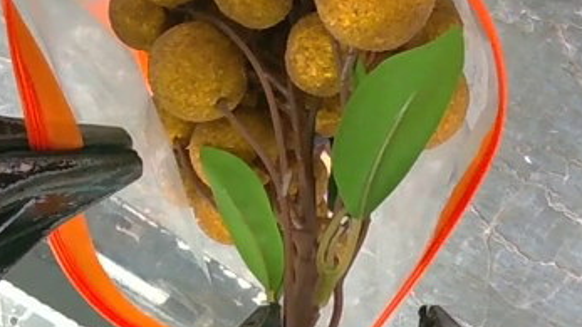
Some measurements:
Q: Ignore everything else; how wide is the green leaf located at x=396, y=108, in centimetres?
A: Probably around 2.1 cm.
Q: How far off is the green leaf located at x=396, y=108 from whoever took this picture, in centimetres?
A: The depth is 15.0 cm.
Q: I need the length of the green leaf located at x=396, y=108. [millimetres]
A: around 43 mm
